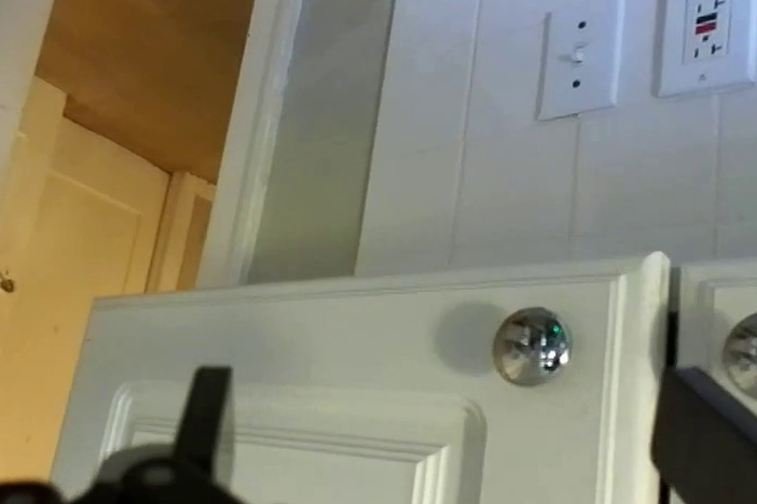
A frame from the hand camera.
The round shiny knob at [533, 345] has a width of 3 cm.
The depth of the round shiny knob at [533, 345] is 29 cm.
